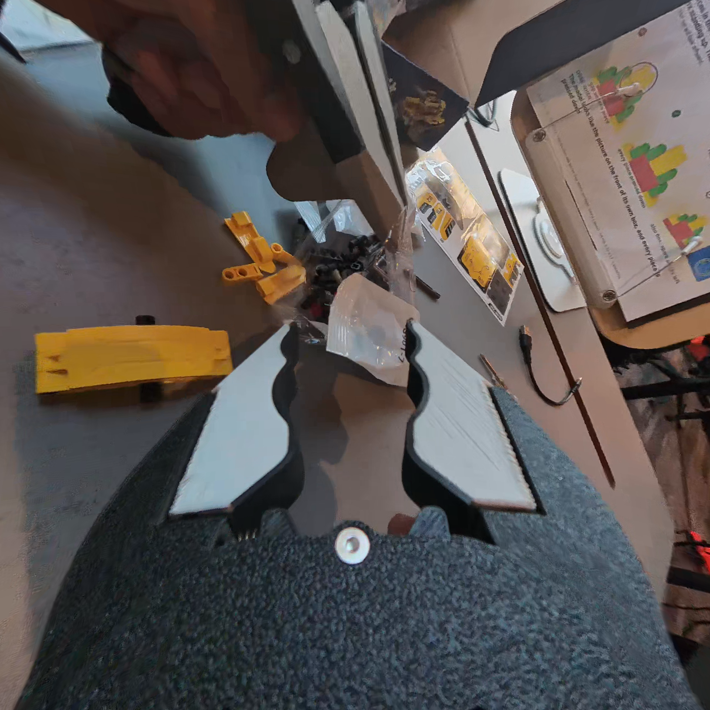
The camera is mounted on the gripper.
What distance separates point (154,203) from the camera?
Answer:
Estimated at 160 mm.
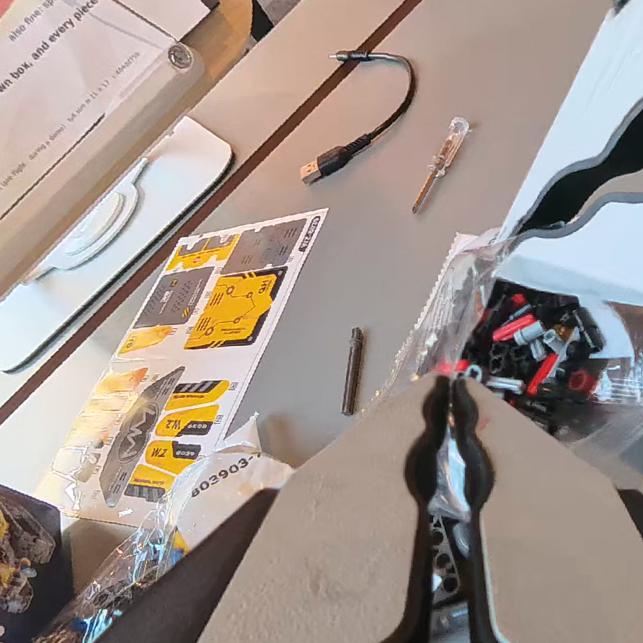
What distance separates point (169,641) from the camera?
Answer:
Estimated at 71 mm.
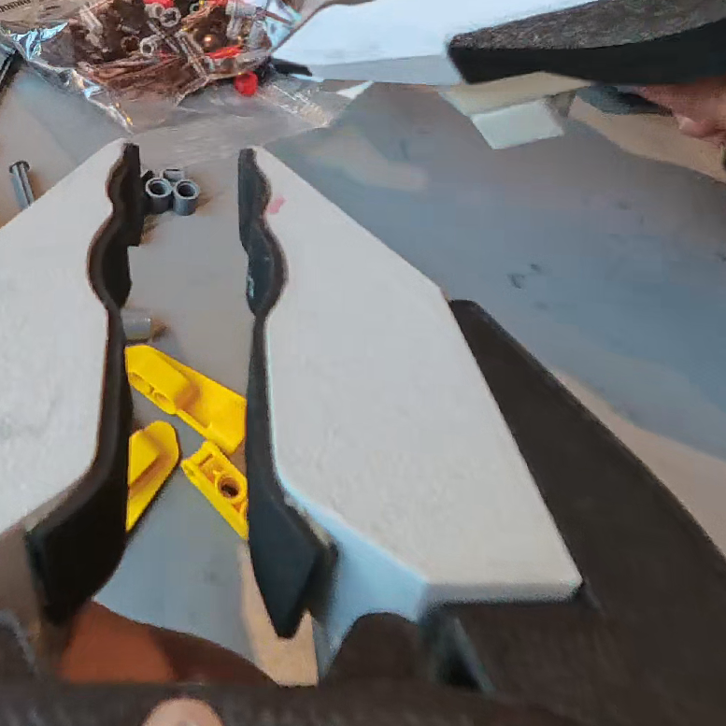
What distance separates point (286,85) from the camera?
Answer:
Estimated at 245 mm.
